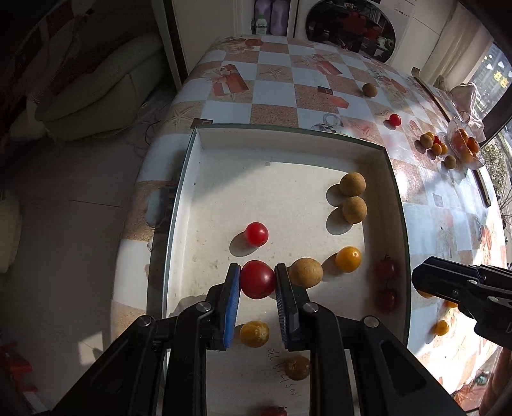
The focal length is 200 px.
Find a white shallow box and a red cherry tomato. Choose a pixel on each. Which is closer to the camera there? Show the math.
White shallow box: pixel (204, 140), depth ≈ 19.4 cm
Red cherry tomato: pixel (256, 233), depth ≈ 15.9 cm
Depths: 15.9 < 19.4
Answer: red cherry tomato
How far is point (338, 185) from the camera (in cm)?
19.7
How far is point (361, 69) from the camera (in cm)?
30.2
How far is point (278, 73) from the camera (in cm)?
27.0
